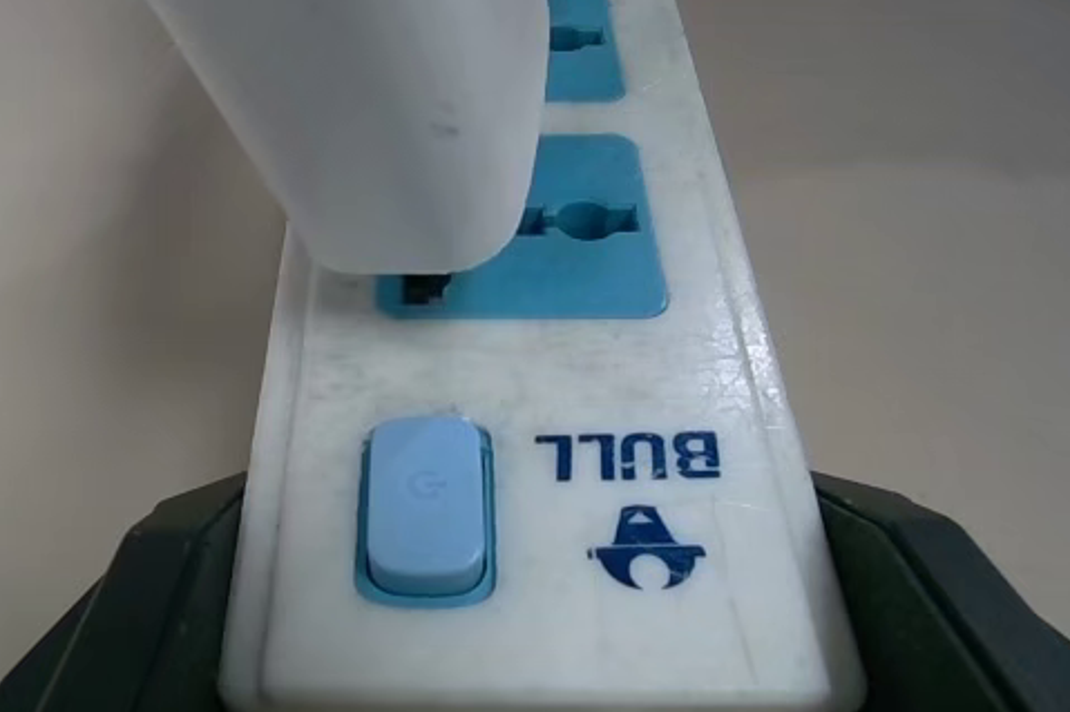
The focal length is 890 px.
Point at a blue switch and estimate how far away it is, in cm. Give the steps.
Location: (423, 505)
Edges: (425, 416), (425, 605)
Size in the image = 605 − 416 = 189 px
Real size ≈ 1.9 cm
Depth = focal length × real size ÷ size in the image = 890 × 1.9 ÷ 189 = 8.9 cm
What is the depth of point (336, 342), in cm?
9.8
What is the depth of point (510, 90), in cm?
8.1
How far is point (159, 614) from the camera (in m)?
0.07
